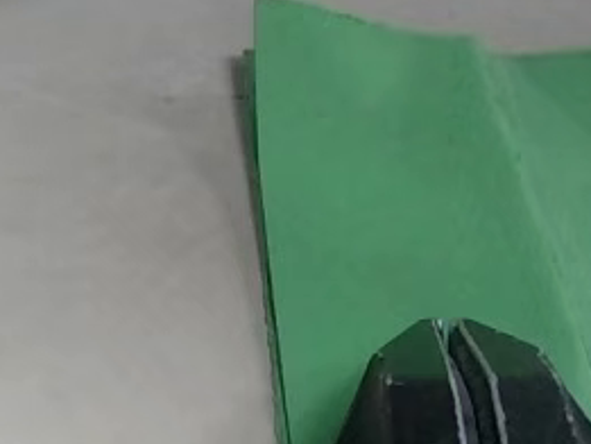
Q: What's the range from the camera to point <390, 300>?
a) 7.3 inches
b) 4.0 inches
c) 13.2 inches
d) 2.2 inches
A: b) 4.0 inches
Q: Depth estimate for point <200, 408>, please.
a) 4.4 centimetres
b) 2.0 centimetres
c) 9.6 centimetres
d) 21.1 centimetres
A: c) 9.6 centimetres
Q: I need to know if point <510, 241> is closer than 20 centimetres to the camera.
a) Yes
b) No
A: a) Yes
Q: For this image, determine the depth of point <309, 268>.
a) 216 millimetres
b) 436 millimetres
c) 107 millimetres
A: c) 107 millimetres
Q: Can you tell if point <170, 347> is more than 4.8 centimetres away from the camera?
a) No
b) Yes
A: b) Yes
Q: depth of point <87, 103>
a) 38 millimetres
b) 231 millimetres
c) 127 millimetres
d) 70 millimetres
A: c) 127 millimetres
